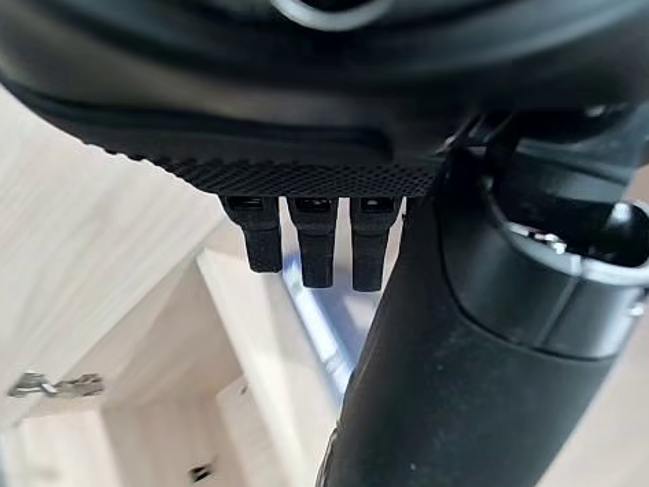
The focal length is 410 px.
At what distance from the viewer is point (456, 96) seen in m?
0.050

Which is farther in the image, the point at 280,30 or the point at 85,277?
the point at 85,277

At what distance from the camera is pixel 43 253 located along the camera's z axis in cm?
37.0

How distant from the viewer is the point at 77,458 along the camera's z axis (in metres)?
0.528

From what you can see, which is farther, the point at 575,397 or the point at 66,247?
the point at 66,247

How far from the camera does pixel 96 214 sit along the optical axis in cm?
35.8

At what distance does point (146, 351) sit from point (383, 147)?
21.17 inches

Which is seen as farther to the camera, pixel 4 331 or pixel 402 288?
pixel 4 331

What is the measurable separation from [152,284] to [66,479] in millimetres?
287

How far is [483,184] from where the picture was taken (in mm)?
58

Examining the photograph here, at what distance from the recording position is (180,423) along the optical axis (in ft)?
2.077

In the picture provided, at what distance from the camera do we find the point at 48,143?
0.308 m

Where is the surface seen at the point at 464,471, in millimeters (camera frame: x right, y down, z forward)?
(24, 39, 67)

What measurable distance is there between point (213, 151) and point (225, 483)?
68.3cm

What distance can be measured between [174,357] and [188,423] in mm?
153

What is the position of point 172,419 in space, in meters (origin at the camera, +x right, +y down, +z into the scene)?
(-0.227, 0.264, 0.629)

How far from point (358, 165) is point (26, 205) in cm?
35.3

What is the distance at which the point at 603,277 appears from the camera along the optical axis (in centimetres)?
5.2

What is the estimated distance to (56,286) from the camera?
401mm

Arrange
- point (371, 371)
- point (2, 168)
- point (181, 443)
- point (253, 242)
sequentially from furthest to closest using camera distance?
point (181, 443)
point (2, 168)
point (253, 242)
point (371, 371)

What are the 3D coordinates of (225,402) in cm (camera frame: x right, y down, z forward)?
(-16.5, 26.9, 70.3)

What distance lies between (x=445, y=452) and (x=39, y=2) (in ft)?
0.266

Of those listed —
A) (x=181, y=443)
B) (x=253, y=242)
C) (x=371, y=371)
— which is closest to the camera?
(x=371, y=371)
